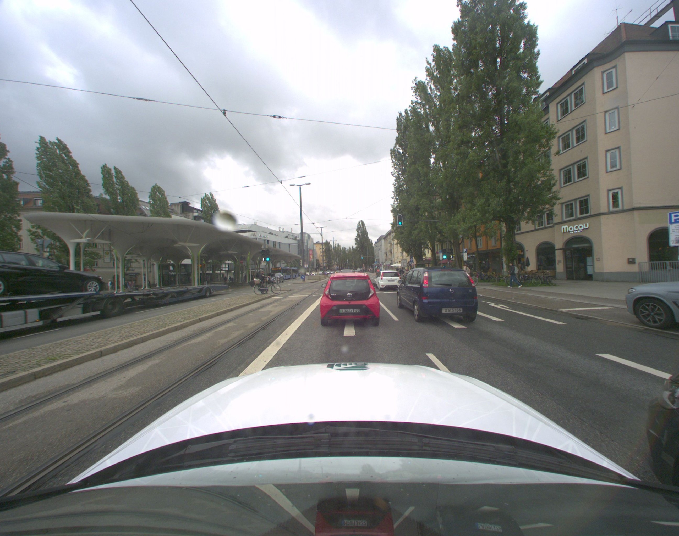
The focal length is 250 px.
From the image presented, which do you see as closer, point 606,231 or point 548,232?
point 606,231

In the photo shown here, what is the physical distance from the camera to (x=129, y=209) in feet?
177

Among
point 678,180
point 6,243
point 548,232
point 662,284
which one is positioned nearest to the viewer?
point 662,284

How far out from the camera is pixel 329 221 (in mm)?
21580

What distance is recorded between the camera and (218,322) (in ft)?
26.1

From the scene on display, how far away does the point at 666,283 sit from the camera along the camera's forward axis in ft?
19.6

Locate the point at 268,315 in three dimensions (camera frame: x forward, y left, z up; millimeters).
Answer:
(8612, 2584, -1641)

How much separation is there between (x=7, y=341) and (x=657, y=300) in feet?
54.5

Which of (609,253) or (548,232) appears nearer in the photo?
(609,253)

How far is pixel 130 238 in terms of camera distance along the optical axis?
29.9 metres

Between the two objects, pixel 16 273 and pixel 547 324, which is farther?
pixel 16 273

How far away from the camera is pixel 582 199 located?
21.0 meters

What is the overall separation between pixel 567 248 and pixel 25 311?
31602 mm

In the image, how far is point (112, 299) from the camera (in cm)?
1039

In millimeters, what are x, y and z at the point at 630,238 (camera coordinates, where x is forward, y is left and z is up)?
(18300, -20624, 2025)

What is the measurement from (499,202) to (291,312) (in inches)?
689

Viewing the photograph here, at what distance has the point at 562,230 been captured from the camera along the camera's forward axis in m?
22.9

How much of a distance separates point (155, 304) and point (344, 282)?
44.1ft

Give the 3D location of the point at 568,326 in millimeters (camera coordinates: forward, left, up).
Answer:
(6498, -5737, -1525)

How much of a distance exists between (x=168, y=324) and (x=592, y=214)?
2819cm

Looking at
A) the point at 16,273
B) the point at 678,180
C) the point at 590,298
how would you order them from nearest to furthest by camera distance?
1. the point at 16,273
2. the point at 590,298
3. the point at 678,180

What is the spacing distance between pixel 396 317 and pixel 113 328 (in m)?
7.90

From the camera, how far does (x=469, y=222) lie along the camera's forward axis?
1854cm
